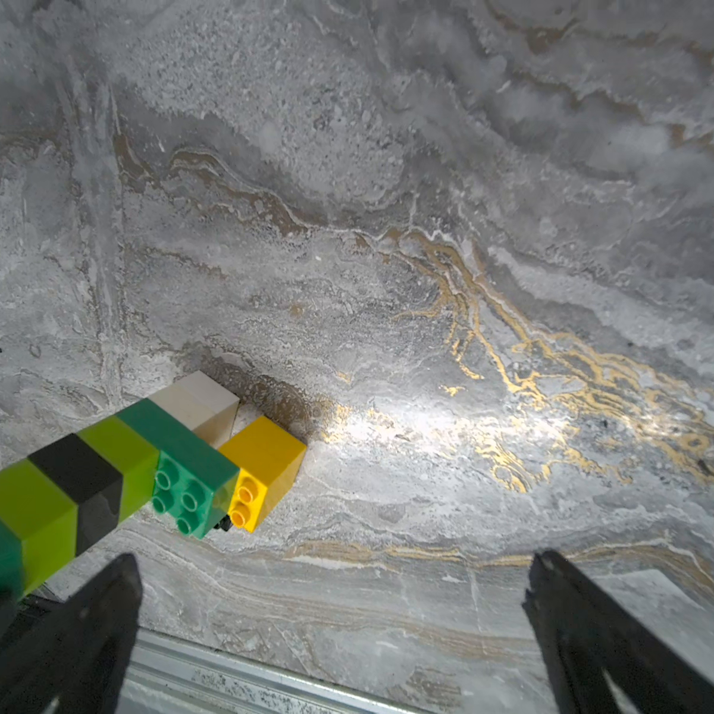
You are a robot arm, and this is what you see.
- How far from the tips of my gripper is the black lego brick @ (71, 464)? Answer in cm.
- I estimate 13.0 centimetres.
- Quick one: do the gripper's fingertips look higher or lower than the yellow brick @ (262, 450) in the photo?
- In the photo, the gripper's fingertips appear lower than the yellow brick @ (262, 450).
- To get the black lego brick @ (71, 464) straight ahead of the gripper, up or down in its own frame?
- In the gripper's own frame, pointing straight at the black lego brick @ (71, 464) requires the gripper to move down.
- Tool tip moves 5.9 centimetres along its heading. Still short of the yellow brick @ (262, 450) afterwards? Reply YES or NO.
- YES
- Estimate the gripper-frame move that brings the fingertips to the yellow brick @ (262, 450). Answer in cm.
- The TCP reaches the yellow brick @ (262, 450) after a tool-frame translation of 4.2 centimetres to the left, 4.5 centimetres down and 9.7 centimetres forward.
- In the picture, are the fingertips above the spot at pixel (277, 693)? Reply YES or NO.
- YES.
